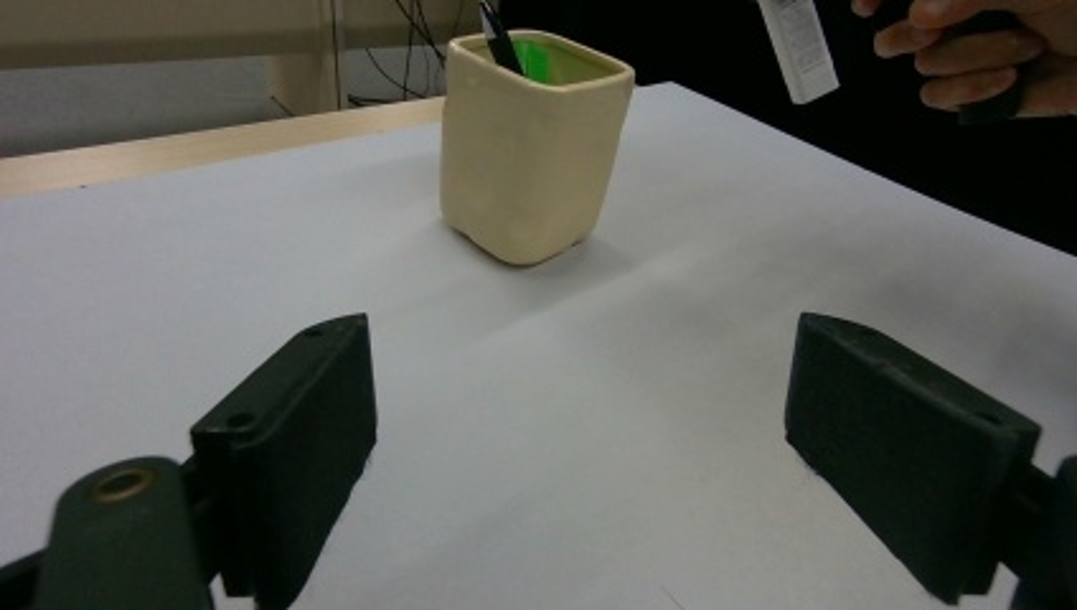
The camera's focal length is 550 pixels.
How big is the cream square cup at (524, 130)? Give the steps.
Real size ≈ 13.5 cm
Opposite edges: (492, 255), (550, 33)
Size in pixels = √((550 − 492)² + (255 − 33)²) = 229 px
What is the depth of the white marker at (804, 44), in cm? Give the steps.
Real size ≈ 2.6 cm
Opposite edges: (775, 54), (823, 38)
Size in pixels = √((823 − 775)² + (54 − 38)²) = 51 px
Distance from the camera = focal length × real size ÷ size in pixels = 550 × 2.6 ÷ 51 = 28.0 cm
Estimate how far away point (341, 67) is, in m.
1.60
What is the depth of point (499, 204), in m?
0.30
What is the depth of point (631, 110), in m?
0.58
